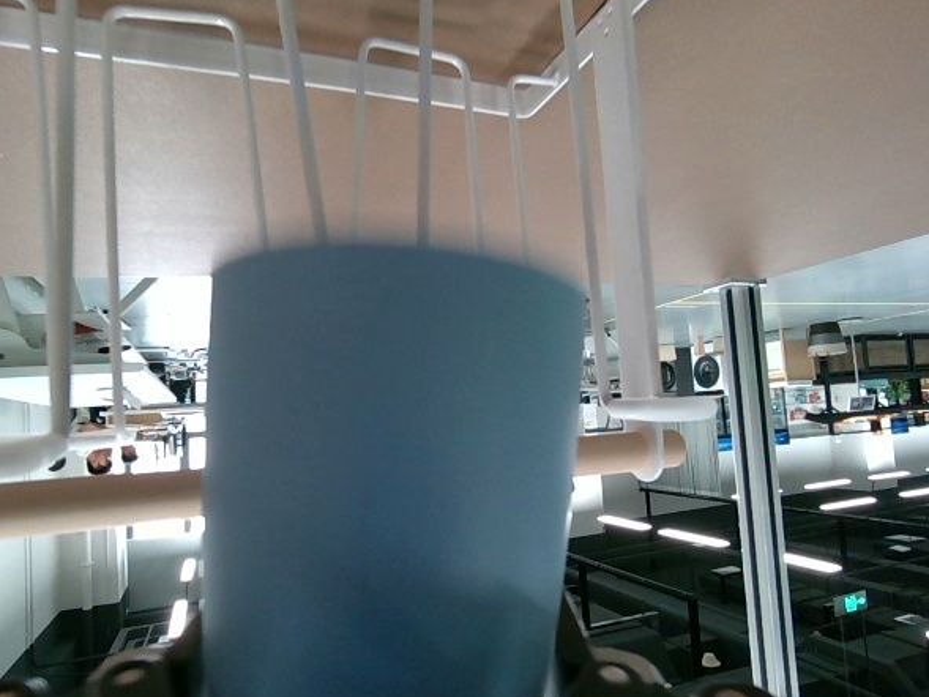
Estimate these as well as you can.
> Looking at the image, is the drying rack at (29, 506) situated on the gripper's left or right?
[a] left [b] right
a
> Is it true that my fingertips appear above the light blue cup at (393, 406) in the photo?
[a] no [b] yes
a
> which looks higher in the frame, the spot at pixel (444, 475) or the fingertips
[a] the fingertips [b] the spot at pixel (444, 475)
b
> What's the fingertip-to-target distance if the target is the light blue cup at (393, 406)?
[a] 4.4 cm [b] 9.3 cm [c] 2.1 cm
b
